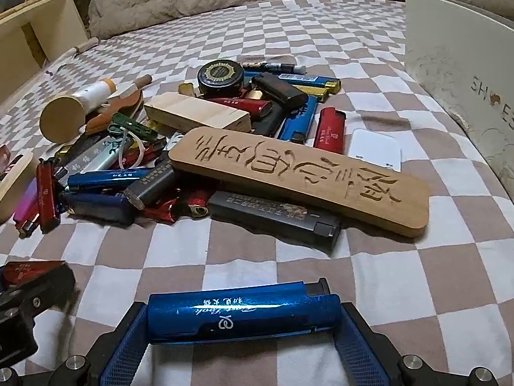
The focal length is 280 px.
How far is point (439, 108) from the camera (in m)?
0.204
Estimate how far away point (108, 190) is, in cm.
19.5
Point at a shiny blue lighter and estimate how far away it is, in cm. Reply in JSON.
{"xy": [289, 307], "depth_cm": 10.3}
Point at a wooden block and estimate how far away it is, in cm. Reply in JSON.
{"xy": [354, 188], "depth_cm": 14.3}
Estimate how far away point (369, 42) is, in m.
0.332
